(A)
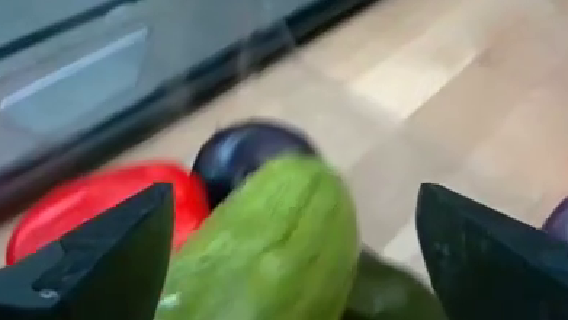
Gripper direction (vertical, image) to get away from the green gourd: up.
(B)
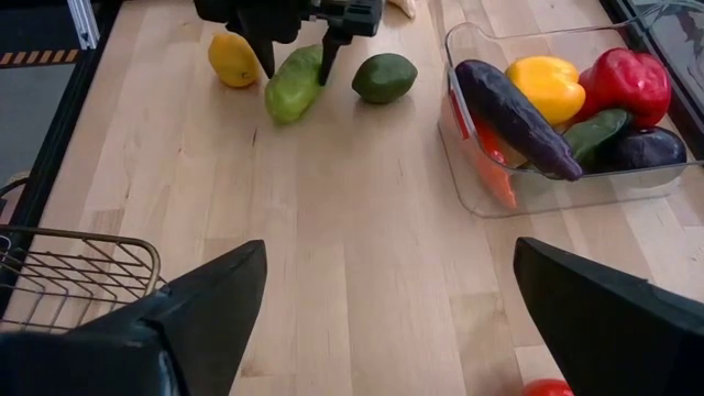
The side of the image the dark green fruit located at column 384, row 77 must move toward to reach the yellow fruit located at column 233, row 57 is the left.
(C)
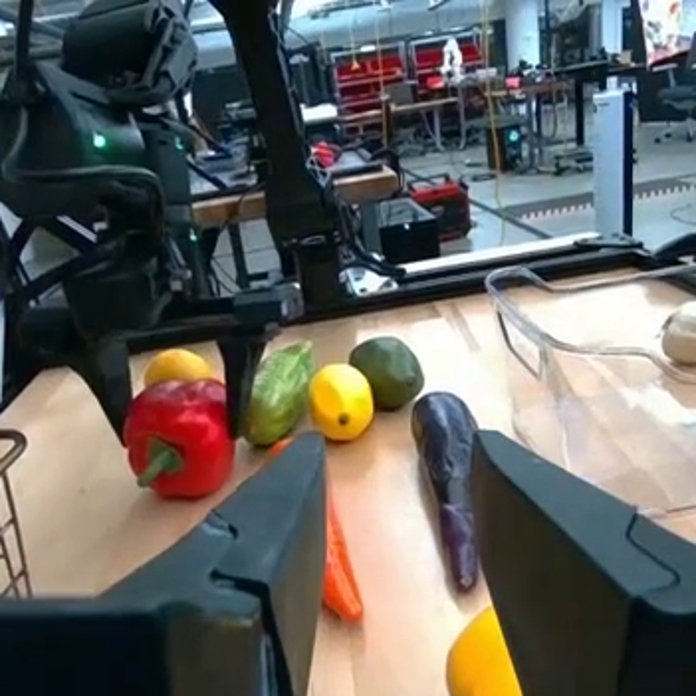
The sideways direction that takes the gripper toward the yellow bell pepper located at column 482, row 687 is right.
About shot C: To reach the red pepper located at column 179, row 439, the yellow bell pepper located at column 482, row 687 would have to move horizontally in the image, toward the left.
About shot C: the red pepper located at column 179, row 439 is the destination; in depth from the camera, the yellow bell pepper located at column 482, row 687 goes farther
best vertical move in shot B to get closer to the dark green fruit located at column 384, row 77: up
